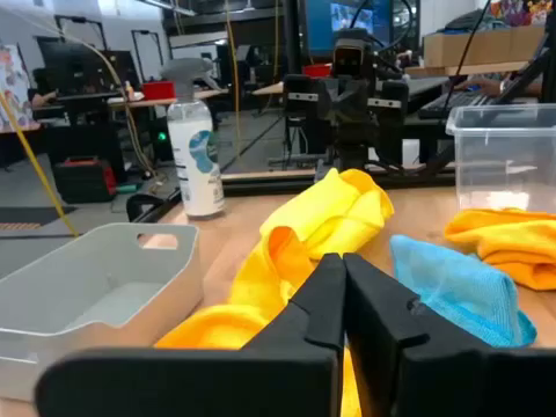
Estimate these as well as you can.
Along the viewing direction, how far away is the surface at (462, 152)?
47.5cm
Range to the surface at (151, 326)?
35.0cm
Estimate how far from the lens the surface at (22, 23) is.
476.2cm
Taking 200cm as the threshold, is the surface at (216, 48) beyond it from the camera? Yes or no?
Yes
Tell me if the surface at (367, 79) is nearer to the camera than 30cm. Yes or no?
No
